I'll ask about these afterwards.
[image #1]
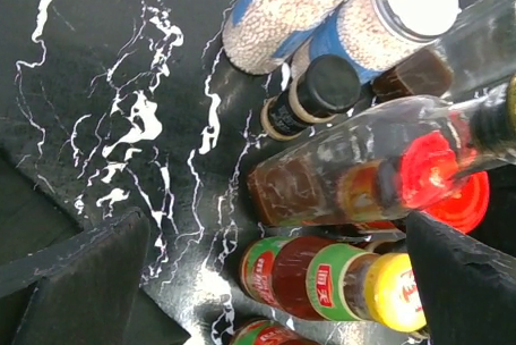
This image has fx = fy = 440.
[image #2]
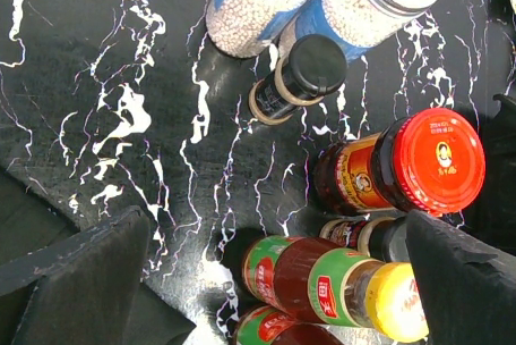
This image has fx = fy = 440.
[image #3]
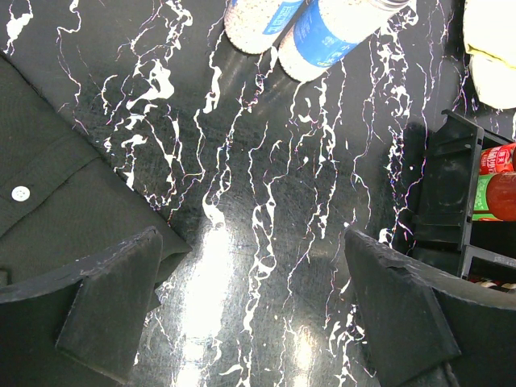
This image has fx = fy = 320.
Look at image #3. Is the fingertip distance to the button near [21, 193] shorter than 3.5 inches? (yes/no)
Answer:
No
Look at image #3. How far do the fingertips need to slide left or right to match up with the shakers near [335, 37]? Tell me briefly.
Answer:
Close to 2.7 inches to the right.
